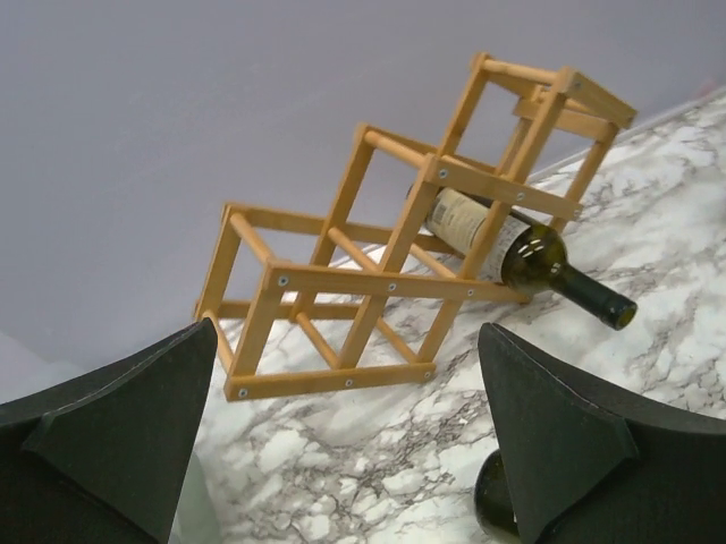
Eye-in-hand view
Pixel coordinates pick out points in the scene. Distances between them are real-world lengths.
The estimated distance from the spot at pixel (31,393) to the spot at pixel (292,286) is 0.510 meters.
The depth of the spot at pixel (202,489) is 0.462 meters.
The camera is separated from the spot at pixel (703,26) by 0.624 meters.
